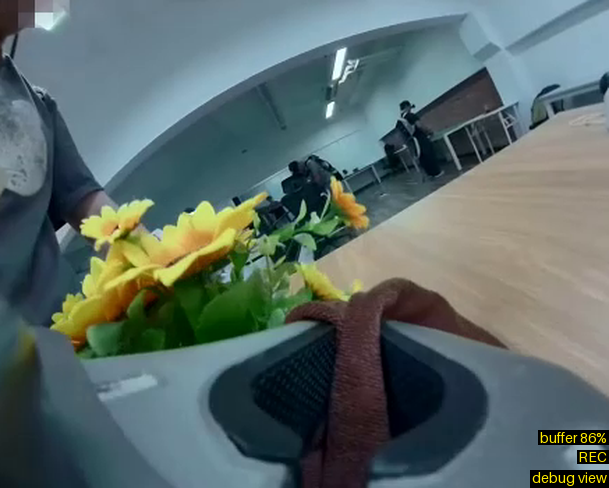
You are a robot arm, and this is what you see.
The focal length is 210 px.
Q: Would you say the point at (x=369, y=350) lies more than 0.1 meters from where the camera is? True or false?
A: False
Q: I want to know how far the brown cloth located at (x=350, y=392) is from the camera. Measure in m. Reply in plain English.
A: Depth: 0.09 meters.
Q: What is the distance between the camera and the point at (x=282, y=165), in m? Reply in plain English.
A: 5.51 meters, roughly.
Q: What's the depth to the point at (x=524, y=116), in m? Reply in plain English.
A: Approximately 1.44 meters.
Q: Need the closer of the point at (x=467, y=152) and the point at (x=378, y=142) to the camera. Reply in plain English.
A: The point at (x=467, y=152) is closest.
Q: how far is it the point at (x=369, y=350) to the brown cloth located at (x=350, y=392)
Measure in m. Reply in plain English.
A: My estimate is 0.02 meters.
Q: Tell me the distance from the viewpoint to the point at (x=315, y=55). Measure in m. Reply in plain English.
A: 1.64 meters, roughly.
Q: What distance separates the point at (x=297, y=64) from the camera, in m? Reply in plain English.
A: Around 1.73 meters.
